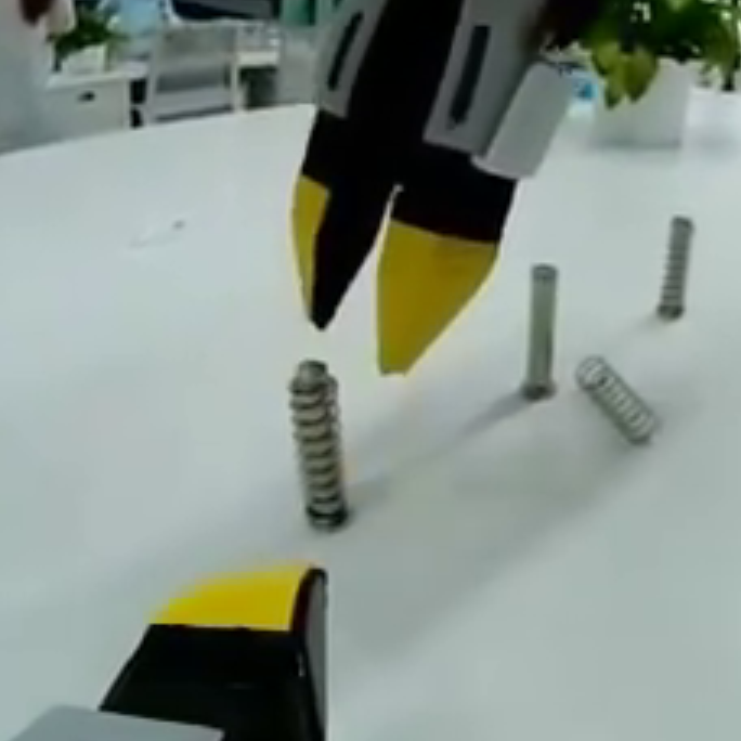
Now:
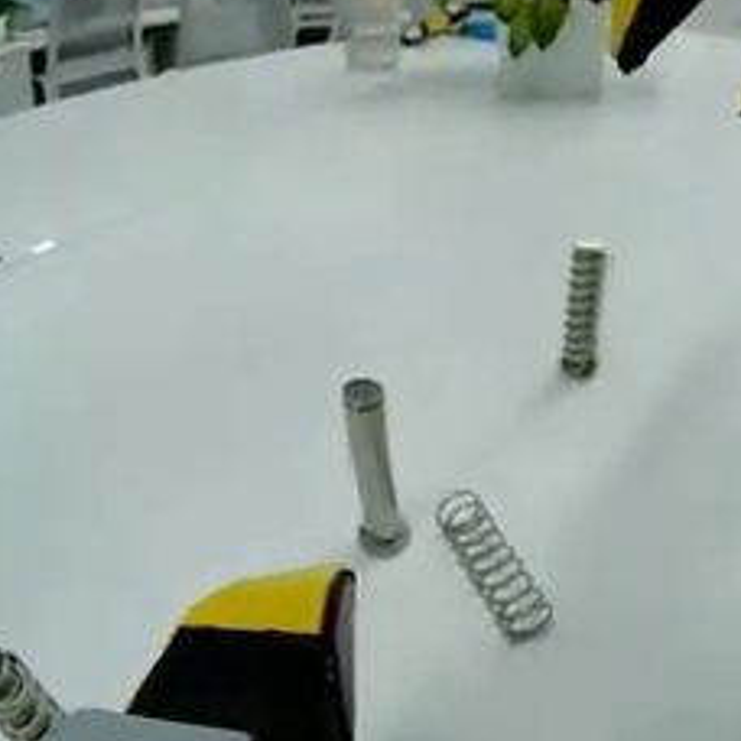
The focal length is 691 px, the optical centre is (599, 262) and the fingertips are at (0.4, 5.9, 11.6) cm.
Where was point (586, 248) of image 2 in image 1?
[680, 217]
